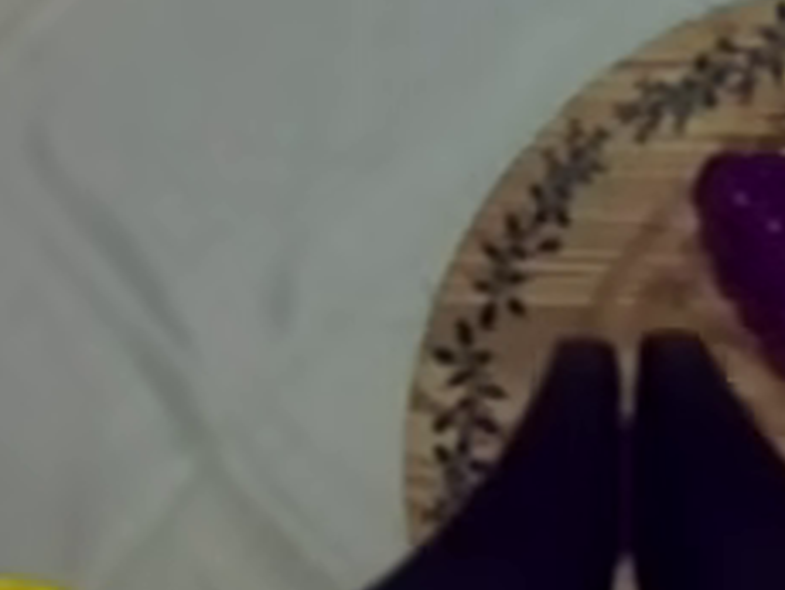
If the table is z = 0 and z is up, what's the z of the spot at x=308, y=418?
0.0 cm
